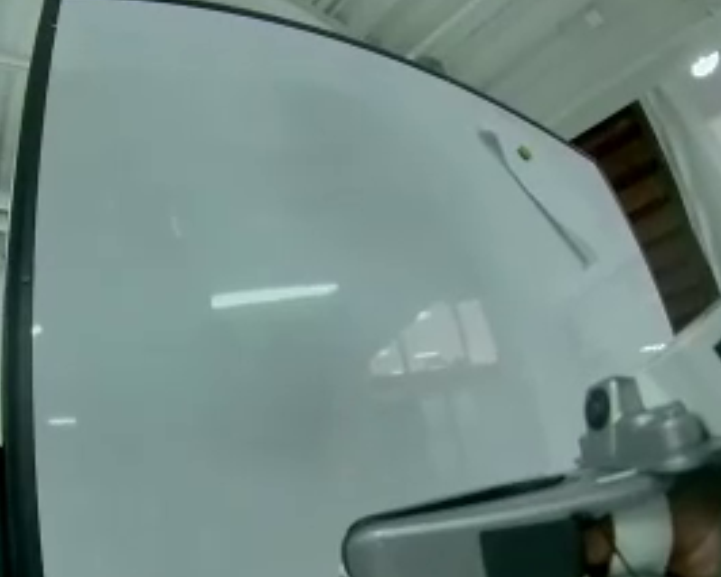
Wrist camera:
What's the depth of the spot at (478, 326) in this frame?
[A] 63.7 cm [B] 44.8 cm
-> [B]
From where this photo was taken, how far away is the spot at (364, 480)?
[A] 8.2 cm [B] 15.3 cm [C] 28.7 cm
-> [C]
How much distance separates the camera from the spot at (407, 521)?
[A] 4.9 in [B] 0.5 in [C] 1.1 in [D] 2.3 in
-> [A]
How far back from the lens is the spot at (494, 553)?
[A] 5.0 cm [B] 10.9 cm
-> [B]
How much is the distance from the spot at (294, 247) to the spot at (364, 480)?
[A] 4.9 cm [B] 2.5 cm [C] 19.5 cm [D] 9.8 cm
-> [C]
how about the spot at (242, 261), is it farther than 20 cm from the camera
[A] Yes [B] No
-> [A]
